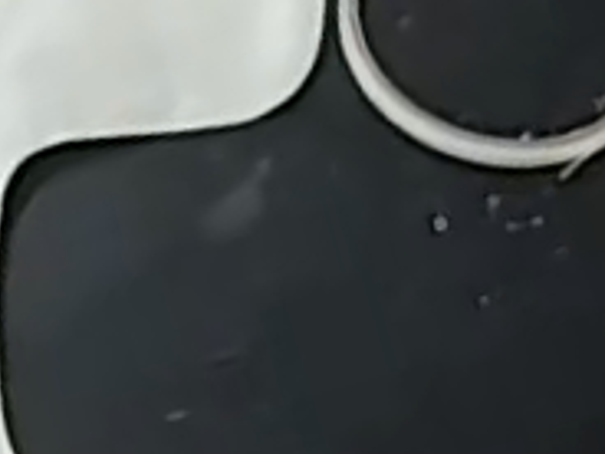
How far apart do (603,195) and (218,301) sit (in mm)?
96

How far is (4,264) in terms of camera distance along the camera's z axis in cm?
43.0

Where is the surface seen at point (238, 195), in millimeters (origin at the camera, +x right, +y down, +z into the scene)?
(-15, -7, 443)

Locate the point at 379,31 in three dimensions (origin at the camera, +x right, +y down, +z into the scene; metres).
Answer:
(0.019, -0.048, 0.465)

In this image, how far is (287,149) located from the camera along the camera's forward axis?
450 mm

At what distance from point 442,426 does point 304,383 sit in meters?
0.03

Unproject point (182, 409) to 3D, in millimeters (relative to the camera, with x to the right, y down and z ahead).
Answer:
(-27, 41, 419)

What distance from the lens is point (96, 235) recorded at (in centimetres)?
43.6

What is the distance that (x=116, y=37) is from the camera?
0.45 metres

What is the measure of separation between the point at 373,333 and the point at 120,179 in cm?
7.1

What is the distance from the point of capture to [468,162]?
1.486 feet

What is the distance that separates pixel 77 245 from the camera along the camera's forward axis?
0.43m

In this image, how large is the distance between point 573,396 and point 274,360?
0.07 m

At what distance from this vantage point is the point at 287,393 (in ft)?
1.39

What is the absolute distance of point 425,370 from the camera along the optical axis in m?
0.43

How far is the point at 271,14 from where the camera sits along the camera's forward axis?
460mm

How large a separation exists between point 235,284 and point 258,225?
1.7 centimetres

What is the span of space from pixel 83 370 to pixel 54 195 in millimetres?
45
